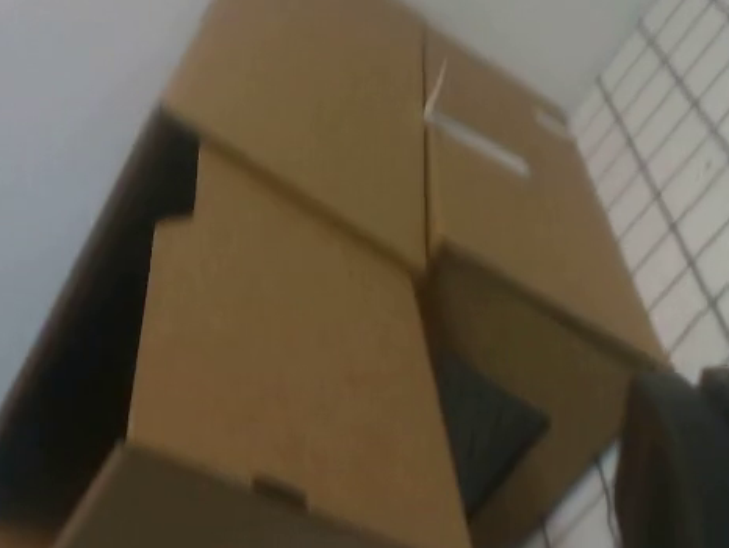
- Which one is closer to the lens, the spot at pixel 258,226 or the spot at pixel 573,100, in this image?
= spot at pixel 258,226
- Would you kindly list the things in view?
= Brown cardboard with open flaps, a white strip, a dark object, a white surface with grid lines, a pale plain surface, and a dark shape at the right edge.
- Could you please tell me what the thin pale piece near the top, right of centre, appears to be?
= It appears to be a loose white strip, perhaps tape or a torn paper edge, on the cardboard.
- depth from camera for the spot at pixel 52,116
In mm, please. No need to be exact. Number only.
= 697
- What's the camera's distance to the box at 294,340 in mm? No need to be exact. Number only.
= 345
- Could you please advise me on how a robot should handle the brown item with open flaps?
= Hold it gently by a firm side rather than a loose flap, so that it does not bend or tear.
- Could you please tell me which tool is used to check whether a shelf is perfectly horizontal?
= A spirit level.
